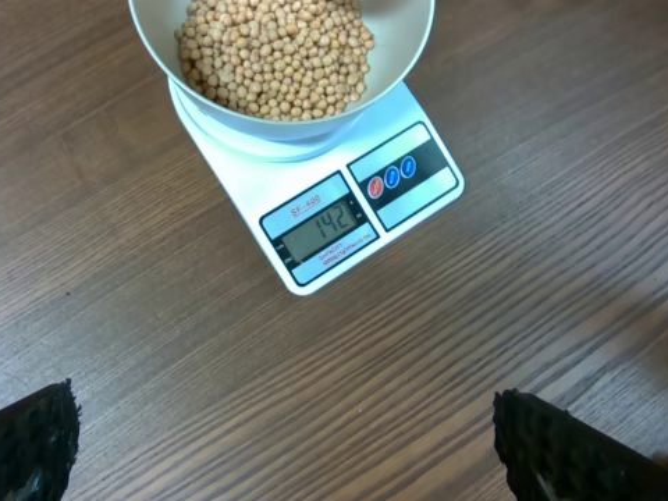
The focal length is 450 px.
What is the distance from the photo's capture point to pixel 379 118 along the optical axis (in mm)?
326

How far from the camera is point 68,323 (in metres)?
0.293

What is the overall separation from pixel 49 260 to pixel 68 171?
65 mm

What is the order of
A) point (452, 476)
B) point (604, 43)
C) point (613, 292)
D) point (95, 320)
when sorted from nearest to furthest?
1. point (95, 320)
2. point (452, 476)
3. point (613, 292)
4. point (604, 43)

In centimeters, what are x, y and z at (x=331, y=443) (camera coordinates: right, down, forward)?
(-0.2, 13.4, 31.5)

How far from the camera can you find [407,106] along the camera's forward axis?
0.332 meters

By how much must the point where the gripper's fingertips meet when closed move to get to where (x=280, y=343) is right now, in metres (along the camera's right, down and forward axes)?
(-0.030, 0.031, 0.222)

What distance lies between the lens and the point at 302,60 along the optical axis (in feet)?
0.941

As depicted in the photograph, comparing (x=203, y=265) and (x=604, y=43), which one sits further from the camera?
(x=604, y=43)

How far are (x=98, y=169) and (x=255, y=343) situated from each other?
0.168m

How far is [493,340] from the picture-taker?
34.5cm

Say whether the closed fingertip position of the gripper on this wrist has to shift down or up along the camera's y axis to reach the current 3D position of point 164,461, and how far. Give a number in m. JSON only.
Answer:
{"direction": "down", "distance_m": 0.108}

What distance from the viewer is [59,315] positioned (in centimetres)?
29.3

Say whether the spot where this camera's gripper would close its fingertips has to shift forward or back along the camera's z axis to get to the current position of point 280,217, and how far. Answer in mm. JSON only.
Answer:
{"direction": "forward", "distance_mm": 212}

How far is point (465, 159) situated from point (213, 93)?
0.198 m

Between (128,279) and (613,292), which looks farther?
(613,292)

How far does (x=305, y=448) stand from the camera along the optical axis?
0.311 metres

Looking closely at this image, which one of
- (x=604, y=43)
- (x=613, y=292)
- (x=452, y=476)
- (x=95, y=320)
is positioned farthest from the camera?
(x=604, y=43)

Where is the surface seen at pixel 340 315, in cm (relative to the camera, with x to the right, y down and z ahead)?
(0.4, 4.7, 32.7)

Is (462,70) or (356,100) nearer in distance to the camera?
(356,100)

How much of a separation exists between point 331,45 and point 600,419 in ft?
1.095

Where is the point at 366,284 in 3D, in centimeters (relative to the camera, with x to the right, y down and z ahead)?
(2.3, 2.5, 33.4)

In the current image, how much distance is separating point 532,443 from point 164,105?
1.053ft

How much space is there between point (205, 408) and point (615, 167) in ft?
1.216

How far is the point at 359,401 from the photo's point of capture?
32.2cm

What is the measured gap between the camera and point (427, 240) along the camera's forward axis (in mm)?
347

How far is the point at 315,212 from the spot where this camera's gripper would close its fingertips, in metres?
0.225
